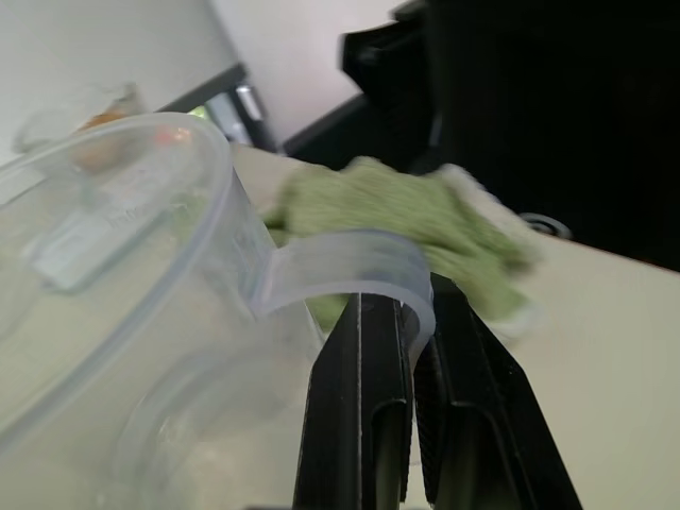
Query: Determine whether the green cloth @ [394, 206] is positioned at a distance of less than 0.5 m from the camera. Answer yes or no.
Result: Yes.
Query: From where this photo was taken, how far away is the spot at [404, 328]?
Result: Looks like 0.070 m.
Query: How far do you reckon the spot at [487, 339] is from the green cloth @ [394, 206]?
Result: Somewhere around 0.142 m.
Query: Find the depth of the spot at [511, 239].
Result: About 0.211 m.
